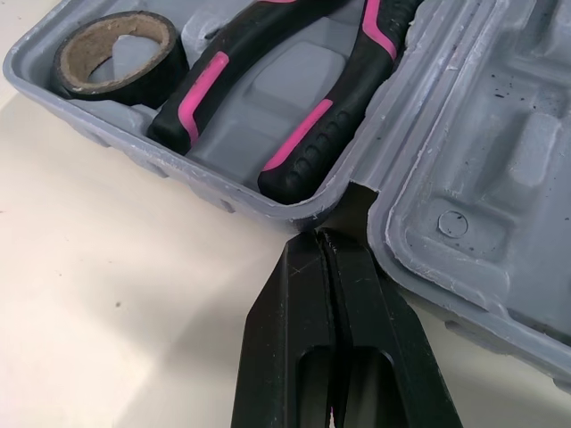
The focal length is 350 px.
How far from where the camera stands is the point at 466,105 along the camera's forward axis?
0.11 metres

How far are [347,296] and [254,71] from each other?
7.9cm

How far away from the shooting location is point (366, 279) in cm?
7.2

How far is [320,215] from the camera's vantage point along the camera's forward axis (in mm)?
83

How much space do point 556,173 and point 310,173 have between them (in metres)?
0.07

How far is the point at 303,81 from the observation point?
0.11 meters

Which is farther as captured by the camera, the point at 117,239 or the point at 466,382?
the point at 117,239

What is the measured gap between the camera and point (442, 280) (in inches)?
2.80

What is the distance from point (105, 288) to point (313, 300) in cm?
6.6

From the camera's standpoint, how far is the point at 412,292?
72 mm

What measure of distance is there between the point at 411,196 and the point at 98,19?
120 mm

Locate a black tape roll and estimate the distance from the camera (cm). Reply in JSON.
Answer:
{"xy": [121, 53], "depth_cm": 12.0}

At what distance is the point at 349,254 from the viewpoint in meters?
0.08

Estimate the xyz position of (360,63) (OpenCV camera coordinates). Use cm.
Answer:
(2.2, -4.2, 9.9)

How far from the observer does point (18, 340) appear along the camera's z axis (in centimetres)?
9.5

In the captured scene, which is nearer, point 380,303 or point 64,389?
point 380,303

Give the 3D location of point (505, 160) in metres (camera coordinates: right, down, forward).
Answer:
(0.062, -0.014, 0.097)

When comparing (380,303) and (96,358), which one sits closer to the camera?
(380,303)
